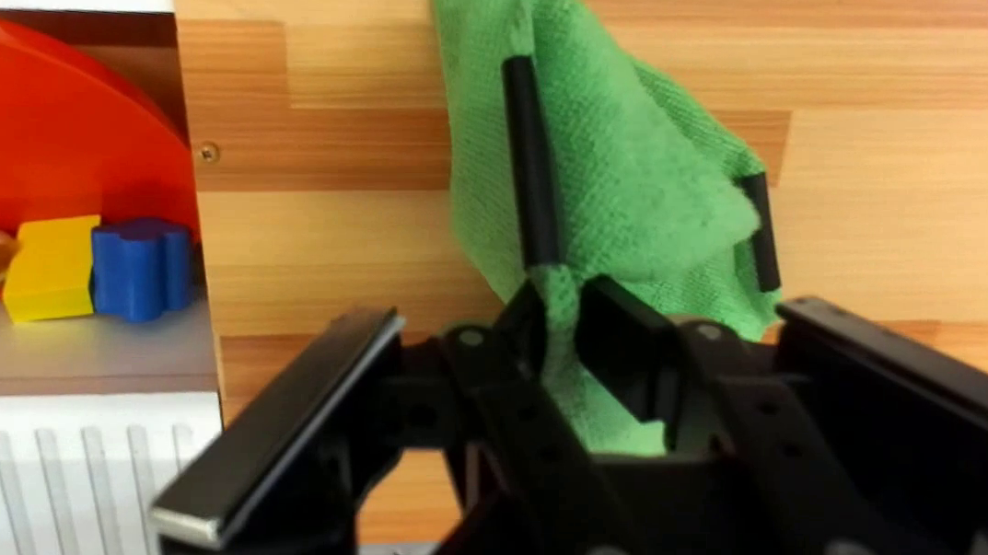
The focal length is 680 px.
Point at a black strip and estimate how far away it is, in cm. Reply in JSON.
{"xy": [535, 191], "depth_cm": 15.9}
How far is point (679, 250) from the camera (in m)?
0.176
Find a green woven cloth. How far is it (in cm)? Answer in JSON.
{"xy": [650, 161], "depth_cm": 17.5}
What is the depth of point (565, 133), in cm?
17.3
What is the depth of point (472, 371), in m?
0.115
